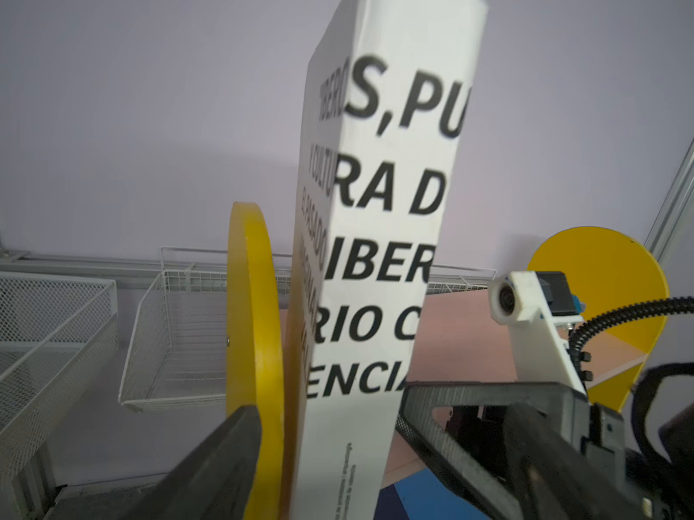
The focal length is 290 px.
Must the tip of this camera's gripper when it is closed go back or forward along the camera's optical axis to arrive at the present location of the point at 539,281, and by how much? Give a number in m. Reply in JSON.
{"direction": "forward", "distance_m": 0.095}

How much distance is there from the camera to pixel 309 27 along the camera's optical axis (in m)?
0.388

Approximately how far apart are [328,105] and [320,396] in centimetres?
8.8

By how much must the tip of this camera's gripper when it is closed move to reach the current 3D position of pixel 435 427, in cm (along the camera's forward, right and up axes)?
(4.0, 3.3, -2.3)

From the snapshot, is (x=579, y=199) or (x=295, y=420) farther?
(x=579, y=199)

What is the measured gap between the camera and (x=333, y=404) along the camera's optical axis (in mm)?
102

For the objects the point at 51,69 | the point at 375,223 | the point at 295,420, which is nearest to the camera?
the point at 375,223

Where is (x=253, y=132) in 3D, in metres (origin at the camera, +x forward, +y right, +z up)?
(0.423, -0.127, 0.167)

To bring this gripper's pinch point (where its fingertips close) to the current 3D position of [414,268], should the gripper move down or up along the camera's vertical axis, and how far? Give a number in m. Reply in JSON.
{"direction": "up", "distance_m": 0.047}

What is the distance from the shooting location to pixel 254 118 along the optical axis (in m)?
0.416

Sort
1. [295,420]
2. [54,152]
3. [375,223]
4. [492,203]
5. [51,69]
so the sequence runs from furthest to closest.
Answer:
[492,203] > [54,152] > [51,69] > [295,420] > [375,223]

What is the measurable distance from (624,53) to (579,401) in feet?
2.124

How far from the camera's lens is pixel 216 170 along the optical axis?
433 mm

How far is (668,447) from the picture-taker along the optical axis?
150 mm

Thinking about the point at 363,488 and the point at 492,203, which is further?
the point at 492,203

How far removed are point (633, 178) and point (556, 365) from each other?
65.7 cm

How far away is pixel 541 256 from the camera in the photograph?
0.485 m

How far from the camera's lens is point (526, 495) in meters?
0.078

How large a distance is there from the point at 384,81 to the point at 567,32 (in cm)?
59.3

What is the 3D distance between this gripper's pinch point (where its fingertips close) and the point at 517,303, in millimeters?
144

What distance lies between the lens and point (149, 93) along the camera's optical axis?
15.36 inches

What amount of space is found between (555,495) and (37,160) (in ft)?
1.860

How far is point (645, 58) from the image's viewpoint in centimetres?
46.9

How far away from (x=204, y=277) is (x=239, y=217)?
0.319 meters

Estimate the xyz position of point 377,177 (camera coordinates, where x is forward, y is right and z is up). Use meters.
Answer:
(0.077, 0.008, 0.021)

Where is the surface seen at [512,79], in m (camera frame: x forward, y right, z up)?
(0.449, 0.272, 0.278)
